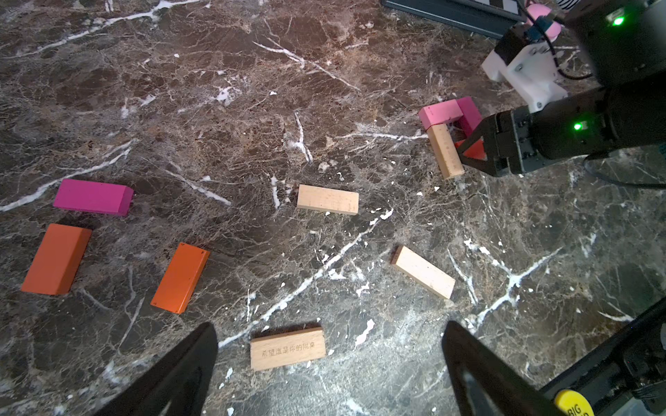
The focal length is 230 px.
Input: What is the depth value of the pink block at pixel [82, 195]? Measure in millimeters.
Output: 240 millimeters.
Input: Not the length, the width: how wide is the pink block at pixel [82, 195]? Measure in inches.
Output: 1.2 inches.
